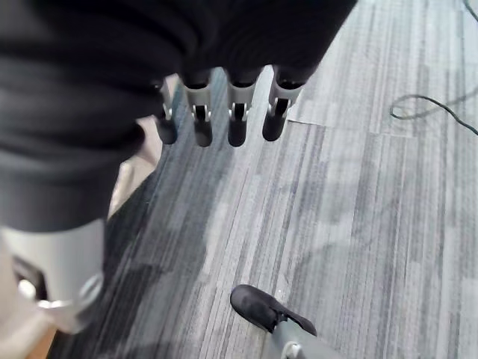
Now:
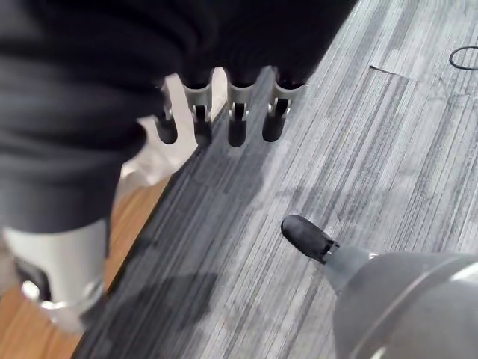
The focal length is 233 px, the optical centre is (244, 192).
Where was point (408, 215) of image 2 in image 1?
on the gripper
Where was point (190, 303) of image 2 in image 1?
out of view
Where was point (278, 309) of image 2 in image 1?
out of view
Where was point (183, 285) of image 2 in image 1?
out of view
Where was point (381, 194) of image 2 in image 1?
on the gripper
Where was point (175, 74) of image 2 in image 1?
on the gripper
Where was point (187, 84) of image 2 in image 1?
on the gripper
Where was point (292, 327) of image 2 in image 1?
out of view
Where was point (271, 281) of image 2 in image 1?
out of view
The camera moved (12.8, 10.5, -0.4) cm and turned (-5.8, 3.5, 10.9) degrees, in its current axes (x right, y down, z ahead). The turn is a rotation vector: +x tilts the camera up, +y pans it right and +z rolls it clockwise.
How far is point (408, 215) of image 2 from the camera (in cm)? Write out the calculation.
Match in image 1: it moves with the camera, so can't triangulate
Depth by eye ≈ 6.3 cm
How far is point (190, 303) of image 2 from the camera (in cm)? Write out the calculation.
Match in image 1: out of view, so can't triangulate
Depth by eye ≈ 53.7 cm
